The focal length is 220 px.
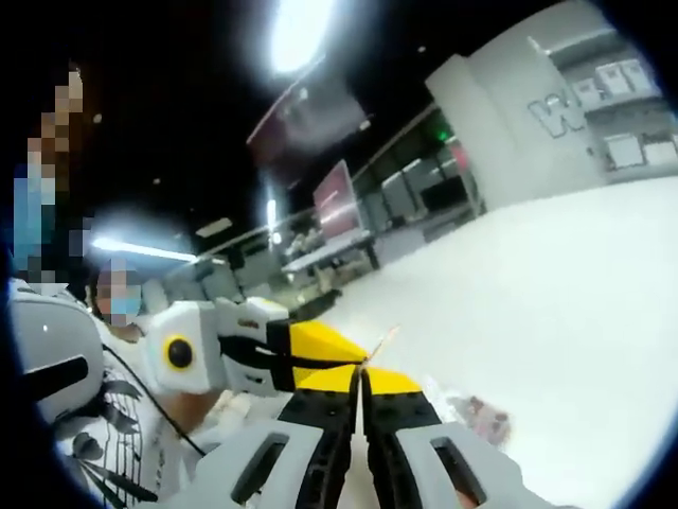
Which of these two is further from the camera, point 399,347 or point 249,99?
point 249,99

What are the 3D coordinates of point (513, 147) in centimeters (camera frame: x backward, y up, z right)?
(-209.3, 151.3, 207.1)

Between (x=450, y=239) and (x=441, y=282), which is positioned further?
(x=450, y=239)

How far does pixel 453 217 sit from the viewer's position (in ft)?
8.829

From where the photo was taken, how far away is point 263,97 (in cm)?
206.9

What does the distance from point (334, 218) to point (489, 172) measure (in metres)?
2.775

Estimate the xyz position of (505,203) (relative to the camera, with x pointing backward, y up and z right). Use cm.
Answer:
(-249.3, 83.2, 207.4)

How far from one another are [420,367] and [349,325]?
21.0cm

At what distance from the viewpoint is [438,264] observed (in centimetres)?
55.3

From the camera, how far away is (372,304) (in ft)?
1.514

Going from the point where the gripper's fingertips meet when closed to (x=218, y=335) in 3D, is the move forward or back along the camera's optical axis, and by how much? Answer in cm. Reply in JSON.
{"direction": "forward", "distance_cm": 2.4}

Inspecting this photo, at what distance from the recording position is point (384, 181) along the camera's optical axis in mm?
4609

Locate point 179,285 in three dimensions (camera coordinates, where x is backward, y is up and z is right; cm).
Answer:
(-412.7, -52.5, -416.8)

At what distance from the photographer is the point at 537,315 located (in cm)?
17.9

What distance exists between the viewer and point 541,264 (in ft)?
0.888

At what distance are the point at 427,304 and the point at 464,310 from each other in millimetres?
77

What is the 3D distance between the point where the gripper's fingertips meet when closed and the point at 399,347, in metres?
0.147

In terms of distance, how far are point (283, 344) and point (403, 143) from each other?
180.85 inches

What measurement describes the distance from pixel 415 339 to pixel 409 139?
14.502 feet

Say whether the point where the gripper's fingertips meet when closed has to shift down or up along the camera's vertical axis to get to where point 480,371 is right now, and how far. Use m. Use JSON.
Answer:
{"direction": "down", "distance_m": 0.039}

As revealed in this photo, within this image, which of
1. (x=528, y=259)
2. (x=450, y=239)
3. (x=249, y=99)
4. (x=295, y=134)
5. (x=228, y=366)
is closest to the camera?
(x=228, y=366)

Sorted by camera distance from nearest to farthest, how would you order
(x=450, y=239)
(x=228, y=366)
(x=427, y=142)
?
(x=228, y=366) → (x=450, y=239) → (x=427, y=142)

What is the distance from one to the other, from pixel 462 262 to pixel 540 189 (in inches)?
110.98

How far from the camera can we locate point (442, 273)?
0.469 meters

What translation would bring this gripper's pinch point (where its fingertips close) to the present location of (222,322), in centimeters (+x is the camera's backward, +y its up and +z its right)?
(-2.4, 0.8, -11.6)

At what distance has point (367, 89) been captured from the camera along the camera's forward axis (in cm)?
266.0

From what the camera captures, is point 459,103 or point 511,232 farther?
point 459,103
